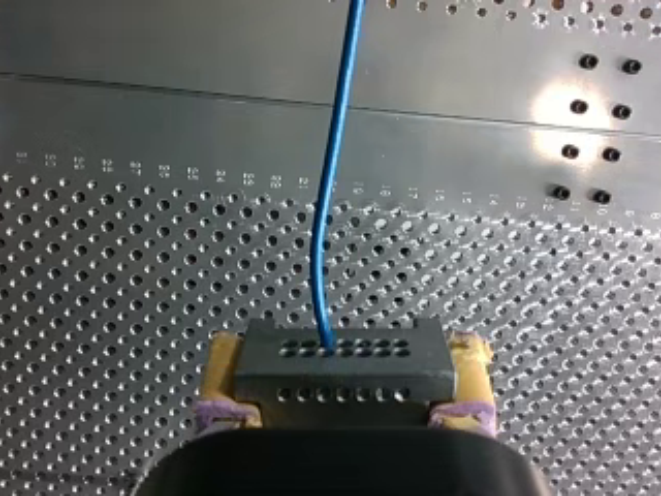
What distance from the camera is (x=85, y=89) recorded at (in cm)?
43.5

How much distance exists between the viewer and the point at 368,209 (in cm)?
46.3

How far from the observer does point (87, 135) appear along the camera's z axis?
443mm

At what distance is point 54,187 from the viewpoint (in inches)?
17.83

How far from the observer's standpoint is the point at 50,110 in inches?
17.25

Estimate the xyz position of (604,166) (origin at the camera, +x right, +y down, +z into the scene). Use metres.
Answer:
(0.198, -0.059, 0.451)

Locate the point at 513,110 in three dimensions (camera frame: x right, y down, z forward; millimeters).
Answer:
(129, -97, 440)

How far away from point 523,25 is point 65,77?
1.028ft

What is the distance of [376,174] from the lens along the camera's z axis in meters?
0.45

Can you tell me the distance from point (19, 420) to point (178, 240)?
8.07 inches

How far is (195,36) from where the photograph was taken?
1.394 feet

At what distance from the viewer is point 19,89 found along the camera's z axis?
434 mm

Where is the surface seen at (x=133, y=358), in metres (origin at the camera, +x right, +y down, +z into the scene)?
(-0.155, 0.087, 0.491)

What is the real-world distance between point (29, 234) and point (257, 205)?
16.8cm

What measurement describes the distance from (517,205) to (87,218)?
31.6 cm

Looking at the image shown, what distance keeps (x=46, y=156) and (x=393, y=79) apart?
0.25 metres

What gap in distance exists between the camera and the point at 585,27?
1.394 ft

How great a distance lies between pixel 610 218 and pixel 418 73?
7.09 inches
